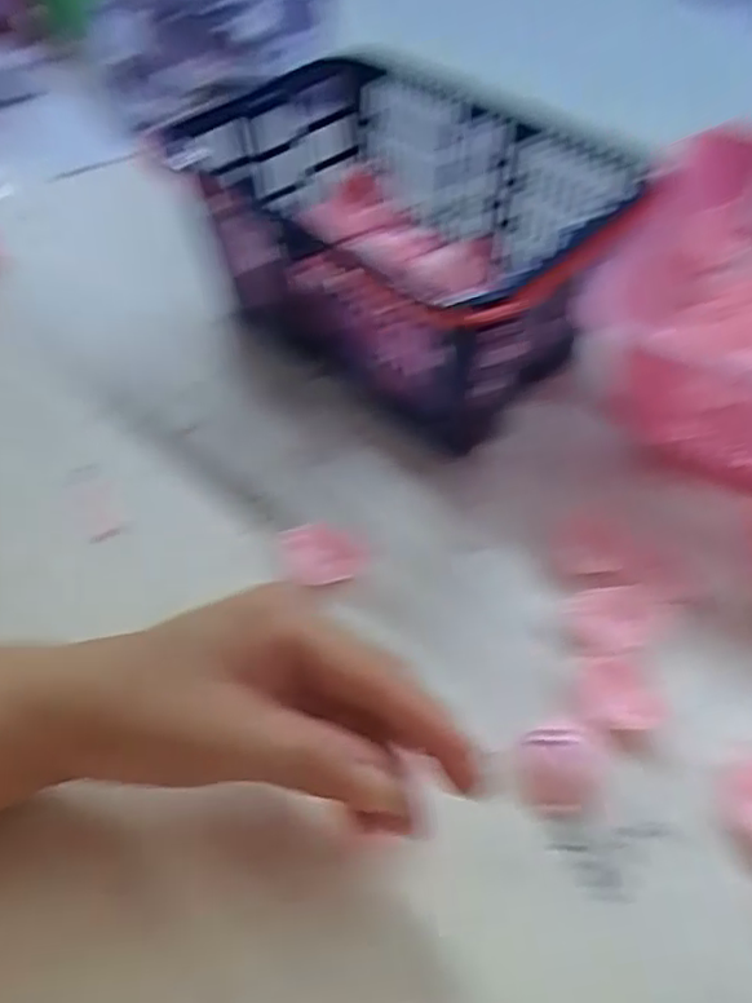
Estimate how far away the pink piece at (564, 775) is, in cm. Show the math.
Edge pixels: (558, 722), (558, 816)
Actual size ≈ 3.6 cm
Size in pixels = 816 − 722 = 94 px
Focal length ≈ 790 px
Depth = focal length × actual size ÷ size in pixels = 790 × 3.6 ÷ 94 = 30.3 cm
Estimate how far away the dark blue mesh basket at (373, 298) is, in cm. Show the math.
Edge pixels: (157, 133), (577, 330)
Actual size ≈ 26.2 cm
Size in pixels = √((577 − 157)² + (330 − 133)²) = 464 px
Depth = focal length × actual size ÷ size in pixels = 790 × 26.2 ÷ 464 = 44.6 cm
